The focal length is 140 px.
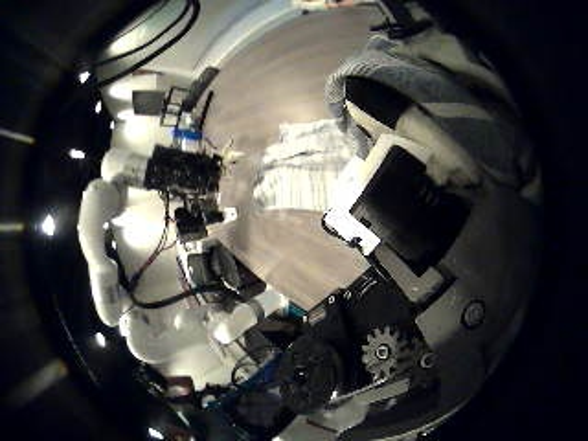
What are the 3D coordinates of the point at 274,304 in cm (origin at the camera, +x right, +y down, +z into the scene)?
(-6.1, 36.0, 51.5)

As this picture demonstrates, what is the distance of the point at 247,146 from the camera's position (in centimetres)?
47.4

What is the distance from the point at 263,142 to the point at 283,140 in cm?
10.8

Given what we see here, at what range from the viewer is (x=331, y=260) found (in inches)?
12.46

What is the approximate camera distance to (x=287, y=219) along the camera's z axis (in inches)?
15.36

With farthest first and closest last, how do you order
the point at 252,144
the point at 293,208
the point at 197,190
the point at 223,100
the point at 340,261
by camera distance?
the point at 223,100
the point at 252,144
the point at 293,208
the point at 340,261
the point at 197,190

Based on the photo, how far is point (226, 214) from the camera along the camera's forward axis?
0.918 feet

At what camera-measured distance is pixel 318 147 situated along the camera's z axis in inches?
11.01

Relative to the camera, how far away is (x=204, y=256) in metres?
1.50

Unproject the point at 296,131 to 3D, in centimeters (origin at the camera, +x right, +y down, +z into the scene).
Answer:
(1.8, -21.5, 31.4)

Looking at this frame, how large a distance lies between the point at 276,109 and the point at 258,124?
92mm

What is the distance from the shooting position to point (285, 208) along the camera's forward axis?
385 millimetres

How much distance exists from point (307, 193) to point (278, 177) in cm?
10.5

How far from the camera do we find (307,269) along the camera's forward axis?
363mm

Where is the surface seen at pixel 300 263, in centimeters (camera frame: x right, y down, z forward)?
(3.1, 13.1, 37.7)

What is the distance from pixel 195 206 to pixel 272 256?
28.1cm

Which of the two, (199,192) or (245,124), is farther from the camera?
(245,124)

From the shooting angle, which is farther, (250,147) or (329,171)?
(250,147)

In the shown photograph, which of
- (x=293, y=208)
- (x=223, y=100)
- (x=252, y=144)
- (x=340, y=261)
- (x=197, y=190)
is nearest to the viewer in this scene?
(x=197, y=190)

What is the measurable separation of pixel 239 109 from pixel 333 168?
535 millimetres

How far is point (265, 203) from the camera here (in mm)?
417

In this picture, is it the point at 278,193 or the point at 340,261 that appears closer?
the point at 340,261

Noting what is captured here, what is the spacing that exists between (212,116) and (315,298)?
3.636 feet
